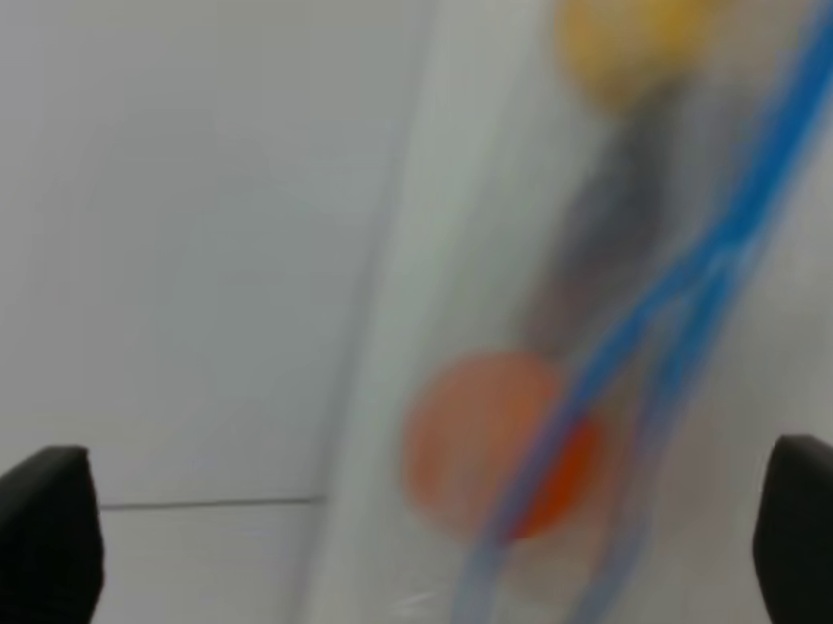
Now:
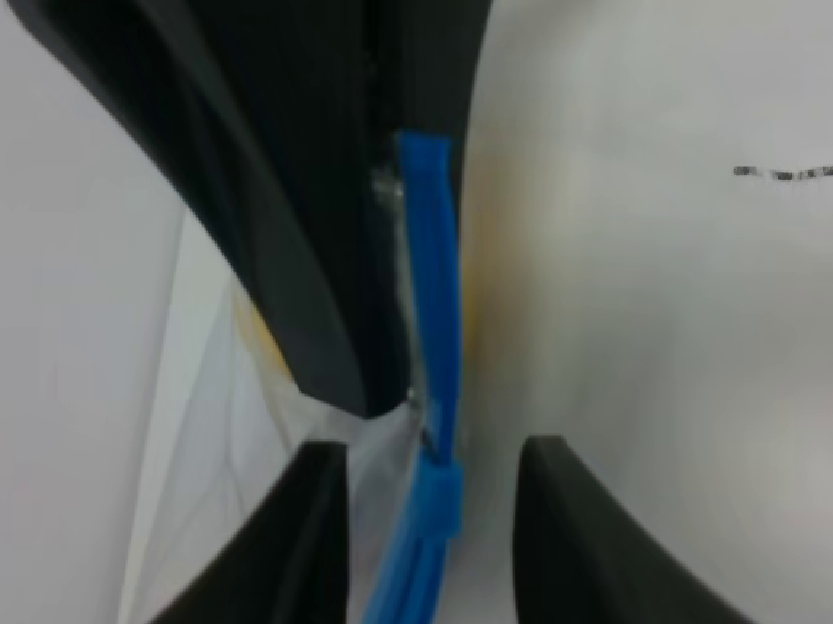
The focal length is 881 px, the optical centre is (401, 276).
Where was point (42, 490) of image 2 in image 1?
[300, 288]
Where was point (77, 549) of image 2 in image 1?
[327, 340]
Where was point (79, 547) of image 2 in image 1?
[328, 339]
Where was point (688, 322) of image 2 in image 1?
out of view
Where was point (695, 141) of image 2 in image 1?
out of view
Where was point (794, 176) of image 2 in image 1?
out of view
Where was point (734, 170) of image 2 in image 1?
out of view
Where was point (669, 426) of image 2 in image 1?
out of view
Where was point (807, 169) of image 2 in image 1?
out of view
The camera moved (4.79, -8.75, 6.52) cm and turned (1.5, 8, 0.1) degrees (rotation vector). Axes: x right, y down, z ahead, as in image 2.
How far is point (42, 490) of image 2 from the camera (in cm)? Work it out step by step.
In image 1: (300, 288)
Lens distortion: small
Without the rotation = (300, 288) rotated by (-1.5, -8, -0.1) degrees = (172, 312)
Shift in y = 312 - 490 = -178 px
Pixels from centre = 312 - 276 = 36 px
Depth = (focal length · move down - pixels from centre · move ahead) / shift = (881 · (-8.75) - 36 · 6.52) / (-178) = (-7708.75 - 234.72) / (-178) = -7943.47 / (-178) = 44.6 cm
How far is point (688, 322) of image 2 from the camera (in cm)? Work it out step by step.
In image 1: out of view, so can't triangulate
Estimated depth ≈ 22.2 cm
